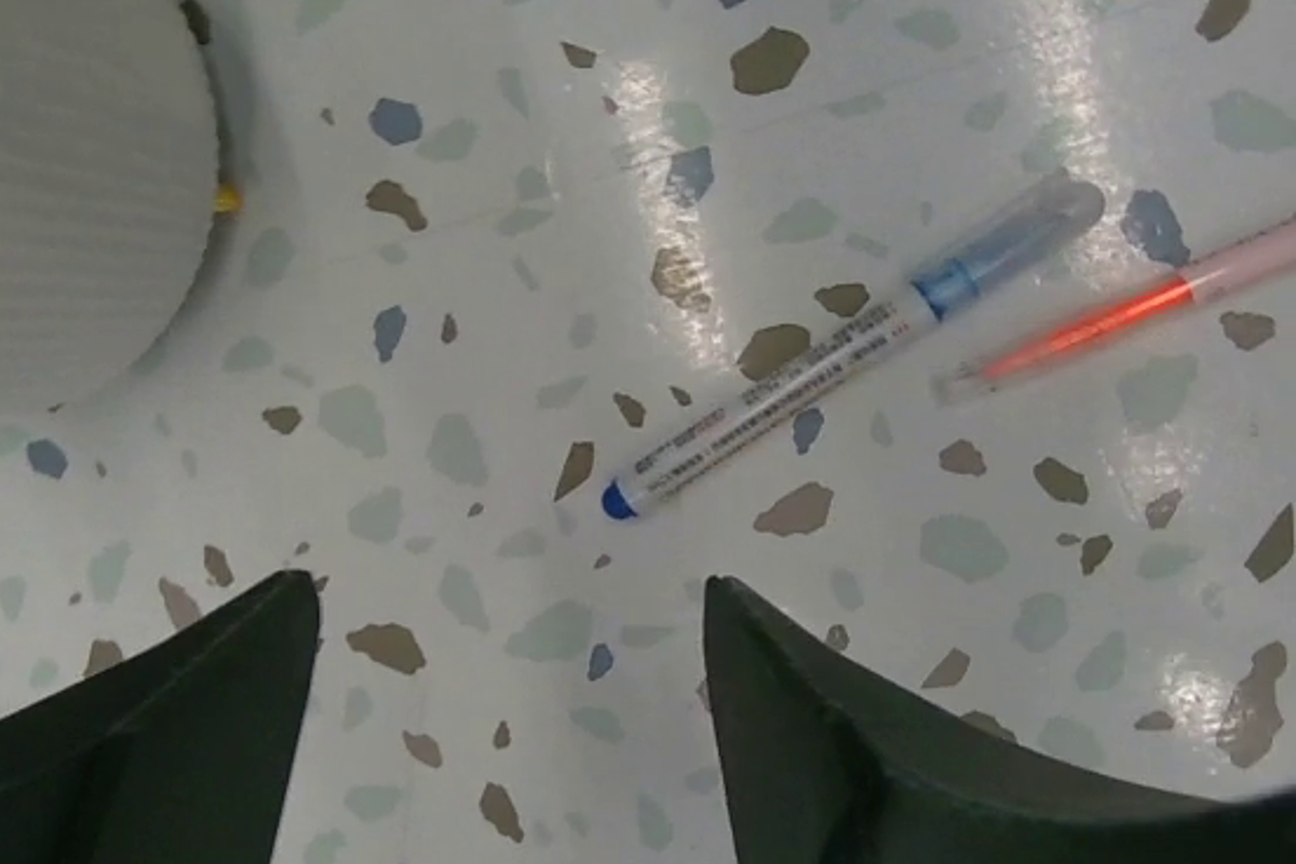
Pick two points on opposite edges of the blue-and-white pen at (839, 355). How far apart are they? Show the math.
Real size ≈ 14.0 cm
Opposite edges: (606, 511), (1094, 186)
Size in the image = √((1094 - 606)² + (511 - 186)²) = 586 px
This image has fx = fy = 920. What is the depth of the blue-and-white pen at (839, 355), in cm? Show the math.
Distance from the camera = focal length × real size / size in the image = 920 × 14.0 / 586 = 22.0 cm
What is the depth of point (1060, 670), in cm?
22.4
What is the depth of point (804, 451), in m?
0.233
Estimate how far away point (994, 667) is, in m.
0.228
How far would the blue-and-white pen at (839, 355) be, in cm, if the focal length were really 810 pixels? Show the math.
Distance from the camera = focal length × real size / size in the image = 810 × 14.0 / 586 = 19.4 cm
